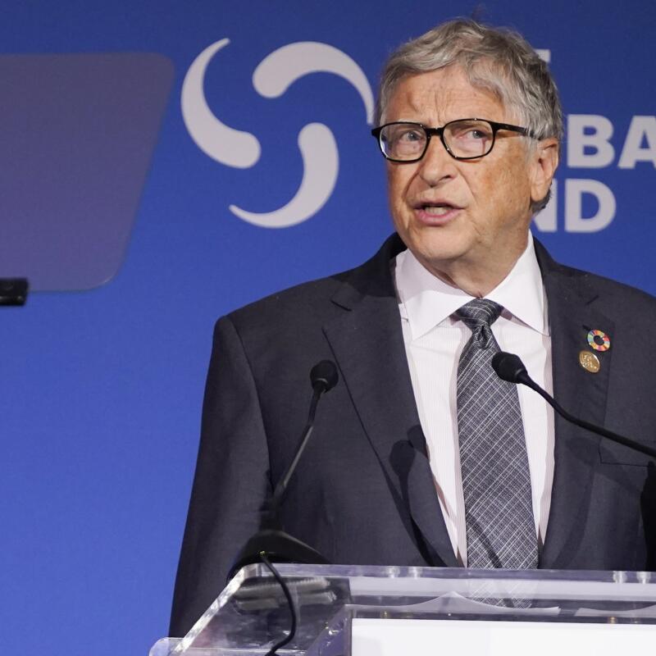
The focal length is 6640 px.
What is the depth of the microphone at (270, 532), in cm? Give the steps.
Edge pixels: (321, 361), (236, 573)
Real size parallel to the image plane: about 19.5 cm
Size in pixels = sqrt((321 - 236)^2 + (573 - 361)^2) = 228 px
Depth = focal length * real size / size in pixels = 6640 * 19.5 / 228 = 567.9 cm
